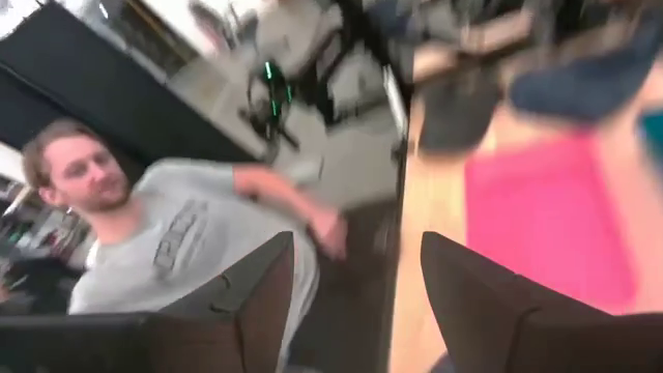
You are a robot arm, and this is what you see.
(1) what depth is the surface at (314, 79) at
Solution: 912 mm
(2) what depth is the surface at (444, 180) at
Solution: 681 mm
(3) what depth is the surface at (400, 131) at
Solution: 829 mm
